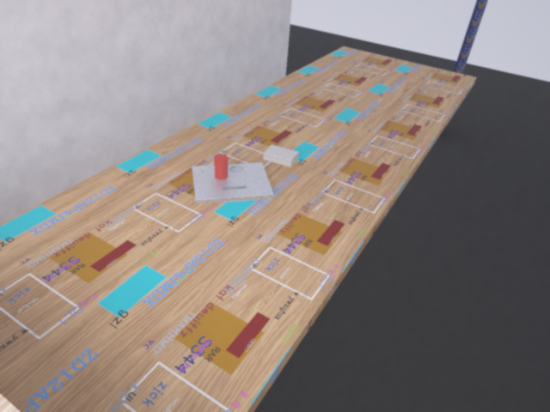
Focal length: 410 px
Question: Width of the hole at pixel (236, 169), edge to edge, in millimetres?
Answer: 30

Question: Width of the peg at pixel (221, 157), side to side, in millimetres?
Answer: 28

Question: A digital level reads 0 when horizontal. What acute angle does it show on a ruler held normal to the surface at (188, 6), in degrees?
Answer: 0

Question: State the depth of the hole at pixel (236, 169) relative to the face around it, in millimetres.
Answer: 4

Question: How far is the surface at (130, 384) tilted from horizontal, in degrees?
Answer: 0

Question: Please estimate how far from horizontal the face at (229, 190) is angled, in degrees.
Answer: 4

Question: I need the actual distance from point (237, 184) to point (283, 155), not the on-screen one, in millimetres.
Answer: 148

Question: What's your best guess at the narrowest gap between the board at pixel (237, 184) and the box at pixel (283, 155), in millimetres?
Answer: 26

